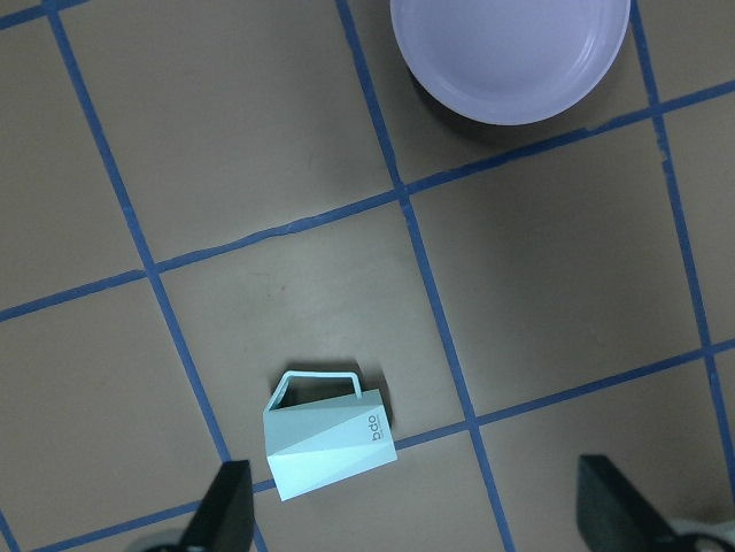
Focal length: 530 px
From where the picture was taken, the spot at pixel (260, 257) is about 19.5 in away.
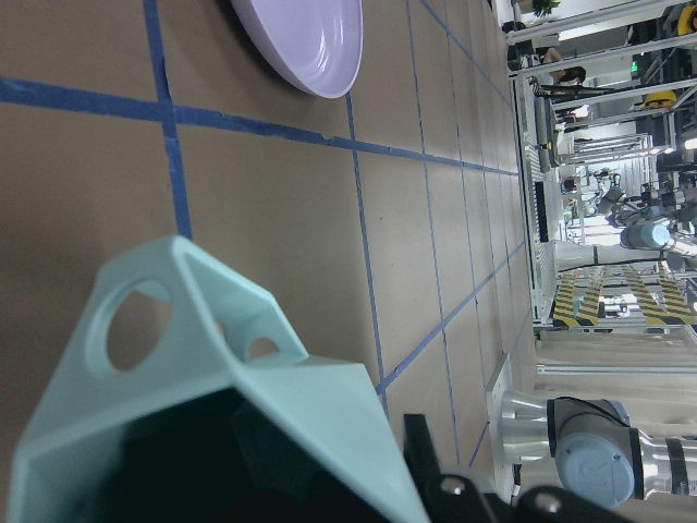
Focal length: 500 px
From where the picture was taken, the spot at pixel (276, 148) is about 14.2 in away.
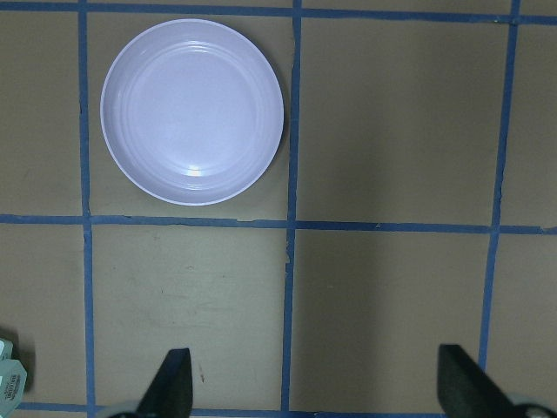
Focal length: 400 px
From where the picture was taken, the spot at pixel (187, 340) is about 19.6 in away.
